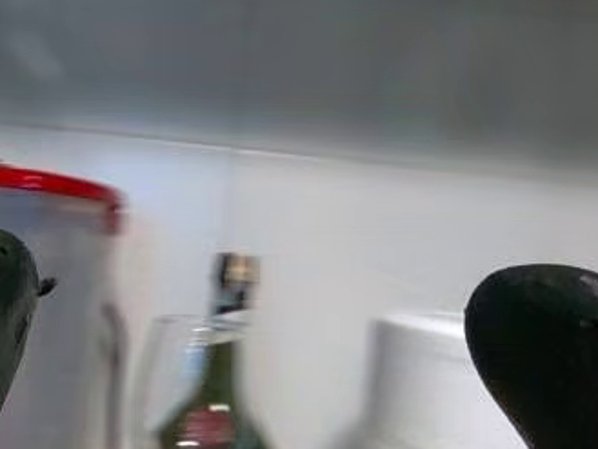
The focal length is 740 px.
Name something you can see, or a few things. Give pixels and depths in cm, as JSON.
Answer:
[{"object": "dark bottle", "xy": [233, 402], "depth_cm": 52.4}]

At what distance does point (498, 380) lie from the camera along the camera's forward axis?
0.10 m

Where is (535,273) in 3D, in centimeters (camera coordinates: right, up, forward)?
(2.9, -0.6, 9.6)

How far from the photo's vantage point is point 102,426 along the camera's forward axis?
591mm

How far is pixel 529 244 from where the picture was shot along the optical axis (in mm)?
683

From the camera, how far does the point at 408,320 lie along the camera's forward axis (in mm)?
456

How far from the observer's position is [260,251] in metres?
0.64

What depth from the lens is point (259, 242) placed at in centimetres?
63.8

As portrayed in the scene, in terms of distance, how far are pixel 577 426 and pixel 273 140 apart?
573mm

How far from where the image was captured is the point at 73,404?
18.21 inches

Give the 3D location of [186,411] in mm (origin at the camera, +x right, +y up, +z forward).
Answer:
(-81, -133, 515)

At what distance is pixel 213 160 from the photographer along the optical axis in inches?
25.16

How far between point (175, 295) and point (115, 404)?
10.4 cm

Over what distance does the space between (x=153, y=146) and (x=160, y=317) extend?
0.15 meters
